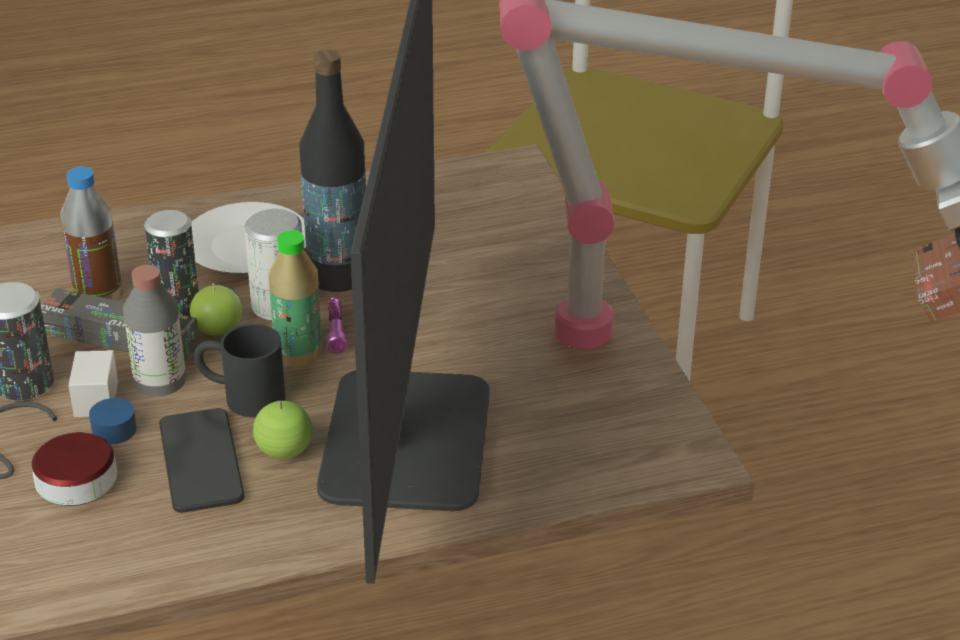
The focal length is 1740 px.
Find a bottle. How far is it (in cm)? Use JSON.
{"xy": [90, 238], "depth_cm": 201.9}
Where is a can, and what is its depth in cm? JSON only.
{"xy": [74, 469], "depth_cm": 179.2}
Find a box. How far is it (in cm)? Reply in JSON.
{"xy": [92, 380], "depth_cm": 189.2}
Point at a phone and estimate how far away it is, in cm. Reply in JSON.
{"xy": [201, 460], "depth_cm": 184.5}
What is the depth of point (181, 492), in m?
1.804
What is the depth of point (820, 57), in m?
1.846
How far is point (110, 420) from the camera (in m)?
1.869
